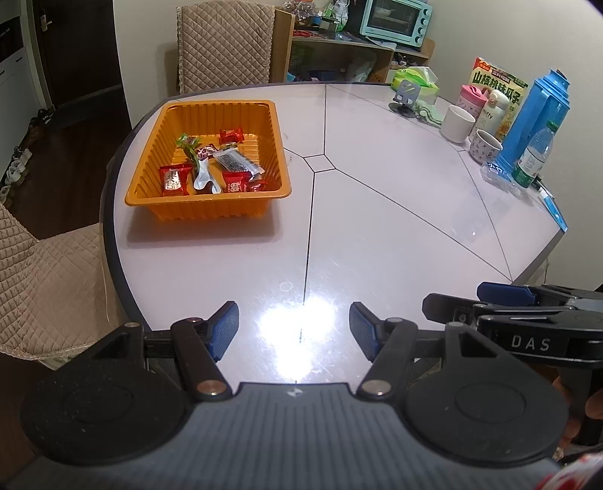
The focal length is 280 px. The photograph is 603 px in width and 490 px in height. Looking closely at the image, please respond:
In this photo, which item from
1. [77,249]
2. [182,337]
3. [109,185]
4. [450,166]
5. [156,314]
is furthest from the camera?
[77,249]

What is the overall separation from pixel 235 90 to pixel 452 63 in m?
1.266

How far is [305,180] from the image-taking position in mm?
467

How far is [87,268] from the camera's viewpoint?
63.5cm

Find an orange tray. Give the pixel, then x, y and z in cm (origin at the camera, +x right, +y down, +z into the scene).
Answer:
(176, 205), at (-15.4, -4.3, 34.4)

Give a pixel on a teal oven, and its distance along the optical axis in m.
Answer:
(396,19), 1.100 m

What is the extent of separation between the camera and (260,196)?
33.6 cm

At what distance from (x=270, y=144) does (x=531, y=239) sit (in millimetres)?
602

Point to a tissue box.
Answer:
(416,81)

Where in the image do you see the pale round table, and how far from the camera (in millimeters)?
(377, 210), 446 millimeters

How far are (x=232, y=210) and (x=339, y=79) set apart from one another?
1.408 metres

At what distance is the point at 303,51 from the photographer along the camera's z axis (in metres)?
1.373

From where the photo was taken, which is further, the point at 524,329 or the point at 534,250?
the point at 534,250

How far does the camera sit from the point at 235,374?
0.891ft

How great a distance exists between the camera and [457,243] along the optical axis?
16.88 inches

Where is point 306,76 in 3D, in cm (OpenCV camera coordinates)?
(6.4, -87.4, 133.8)

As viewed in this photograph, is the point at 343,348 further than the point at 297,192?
No

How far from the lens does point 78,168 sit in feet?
4.714

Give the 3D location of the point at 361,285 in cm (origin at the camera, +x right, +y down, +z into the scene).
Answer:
(8.8, 6.2, 35.8)

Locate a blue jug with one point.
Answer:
(534, 120)

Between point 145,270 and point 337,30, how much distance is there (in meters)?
1.458

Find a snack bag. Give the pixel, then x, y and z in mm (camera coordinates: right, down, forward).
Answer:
(497,81), at (645, -499, 611)

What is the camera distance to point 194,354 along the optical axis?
7.3 cm
